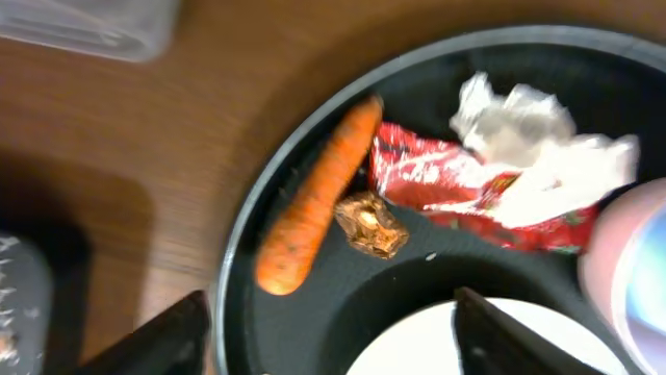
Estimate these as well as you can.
Moving the orange carrot at (292, 243) toward the red wrapper at (429, 176): is that a move to the left or to the right in this view? right
Where is the brown food scrap at (378, 234) vertically in the frame compared to the red wrapper at (429, 176), up or down? down
Which direction on screen, down or up, brings the orange carrot at (292, 243) to the red wrapper at (429, 176)? up
Estimate the width of the brown food scrap at (378, 234): is it below 7.2 centimeters? yes
